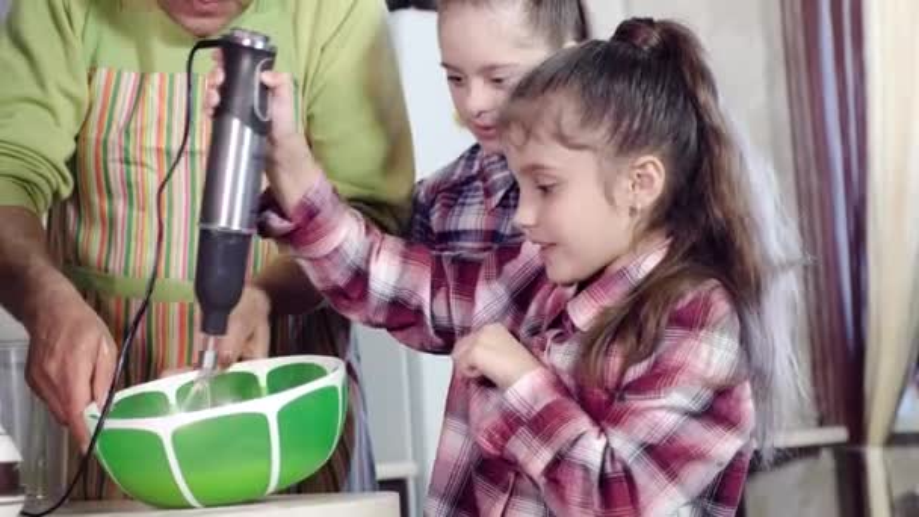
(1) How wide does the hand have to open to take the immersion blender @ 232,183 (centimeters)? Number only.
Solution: 5.4
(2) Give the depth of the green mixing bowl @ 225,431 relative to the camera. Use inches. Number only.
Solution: 85.8
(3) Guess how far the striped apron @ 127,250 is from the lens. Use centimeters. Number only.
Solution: 255.3
